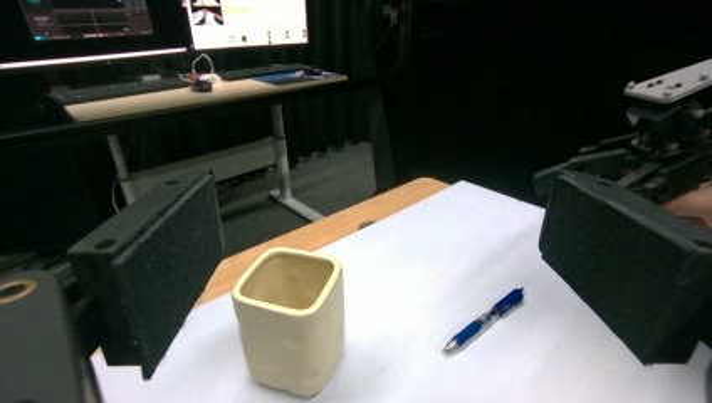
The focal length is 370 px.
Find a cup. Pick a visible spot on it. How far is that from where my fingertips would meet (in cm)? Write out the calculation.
Where the fingertips would meet: pixel (388, 208), depth ≈ 11.2 cm
Cup: pixel (287, 293), depth ≈ 37.9 cm
Ahead = object depth − fingertip depth = 37.9 − 11.2 = 26.7 cm
Right of the fingertips ≈ -8.1 cm
Down from the fingertips ≈ 9.3 cm
Total distance = √(ahead² + right² + down²) = √(26.7² + (-8.1)² + 9.3²) = 29.4 cm
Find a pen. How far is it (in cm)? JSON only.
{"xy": [511, 303], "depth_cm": 42.6}
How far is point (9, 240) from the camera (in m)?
1.53
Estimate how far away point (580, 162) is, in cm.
36.7
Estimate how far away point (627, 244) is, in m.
0.08
